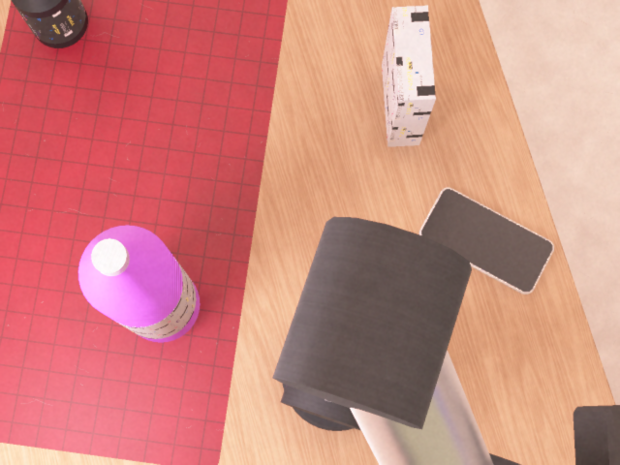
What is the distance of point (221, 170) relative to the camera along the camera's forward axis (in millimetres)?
1205

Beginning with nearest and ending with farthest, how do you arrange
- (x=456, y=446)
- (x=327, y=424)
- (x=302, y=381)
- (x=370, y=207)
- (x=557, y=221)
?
(x=302, y=381) → (x=456, y=446) → (x=327, y=424) → (x=370, y=207) → (x=557, y=221)

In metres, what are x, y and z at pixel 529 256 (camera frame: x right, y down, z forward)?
(0.255, 0.028, 1.174)

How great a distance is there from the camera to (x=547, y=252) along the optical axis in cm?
117.5

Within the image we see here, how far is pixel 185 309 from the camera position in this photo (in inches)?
42.24

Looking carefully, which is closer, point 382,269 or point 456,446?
point 382,269

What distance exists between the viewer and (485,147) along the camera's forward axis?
121.0 centimetres

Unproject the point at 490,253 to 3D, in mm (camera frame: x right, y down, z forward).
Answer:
(211, 24, 1175)

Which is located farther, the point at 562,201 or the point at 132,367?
the point at 562,201

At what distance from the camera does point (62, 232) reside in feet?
3.90

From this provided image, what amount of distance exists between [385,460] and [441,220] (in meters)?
0.56

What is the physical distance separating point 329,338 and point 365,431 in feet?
0.35

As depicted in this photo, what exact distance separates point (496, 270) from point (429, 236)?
0.284 ft

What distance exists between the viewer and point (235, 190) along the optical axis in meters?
1.20

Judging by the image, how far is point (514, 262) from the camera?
46.17 inches

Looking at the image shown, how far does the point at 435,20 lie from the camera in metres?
1.24

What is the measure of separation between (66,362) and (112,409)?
0.251 ft
